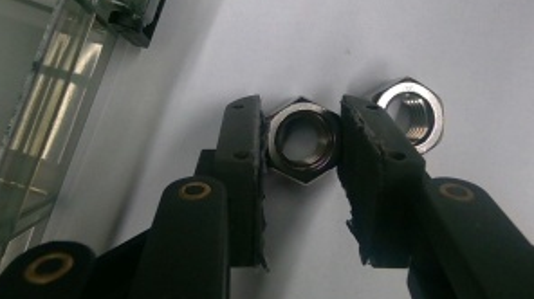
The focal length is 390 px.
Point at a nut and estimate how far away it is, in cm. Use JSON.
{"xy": [302, 135], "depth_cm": 10.4}
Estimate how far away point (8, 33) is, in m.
0.103
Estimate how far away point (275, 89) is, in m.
0.114
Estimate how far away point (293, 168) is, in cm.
9.5
